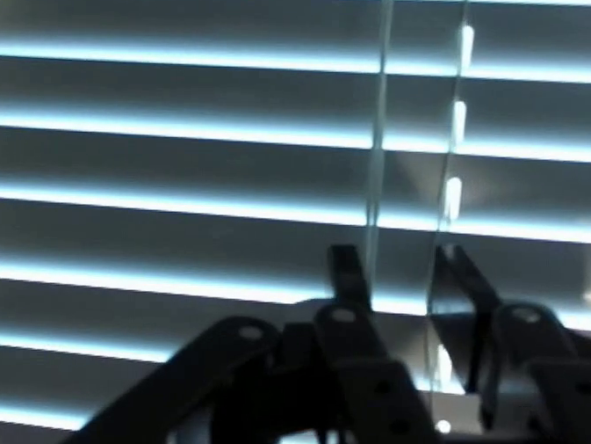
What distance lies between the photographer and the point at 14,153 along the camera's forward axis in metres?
0.221

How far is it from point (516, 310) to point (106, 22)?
165 mm

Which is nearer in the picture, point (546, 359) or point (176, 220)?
point (546, 359)

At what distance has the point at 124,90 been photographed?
218 millimetres

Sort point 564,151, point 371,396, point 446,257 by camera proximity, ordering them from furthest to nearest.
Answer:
point 564,151 → point 446,257 → point 371,396

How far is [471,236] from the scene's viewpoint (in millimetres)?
207

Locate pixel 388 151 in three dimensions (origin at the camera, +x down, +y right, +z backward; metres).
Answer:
(-0.023, 0.030, -0.210)

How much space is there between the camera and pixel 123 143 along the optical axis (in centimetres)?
21.8

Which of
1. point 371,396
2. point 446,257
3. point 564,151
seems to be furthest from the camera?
point 564,151

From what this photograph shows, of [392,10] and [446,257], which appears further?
[392,10]

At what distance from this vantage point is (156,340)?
0.704ft

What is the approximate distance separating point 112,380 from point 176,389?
12.3cm

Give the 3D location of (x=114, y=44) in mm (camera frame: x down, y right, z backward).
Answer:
(-61, -62, -219)

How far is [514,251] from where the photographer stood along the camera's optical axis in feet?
0.674

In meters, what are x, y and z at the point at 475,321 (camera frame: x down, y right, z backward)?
(0.021, 0.037, -0.135)

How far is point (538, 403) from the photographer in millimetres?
98

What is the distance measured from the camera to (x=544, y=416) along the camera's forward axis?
0.312 ft

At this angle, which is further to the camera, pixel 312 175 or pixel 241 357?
pixel 312 175

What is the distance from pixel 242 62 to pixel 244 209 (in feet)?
0.161

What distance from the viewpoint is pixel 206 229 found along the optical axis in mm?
215

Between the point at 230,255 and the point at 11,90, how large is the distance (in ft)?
0.317

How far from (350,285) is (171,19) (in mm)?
123

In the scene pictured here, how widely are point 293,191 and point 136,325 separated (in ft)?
0.228
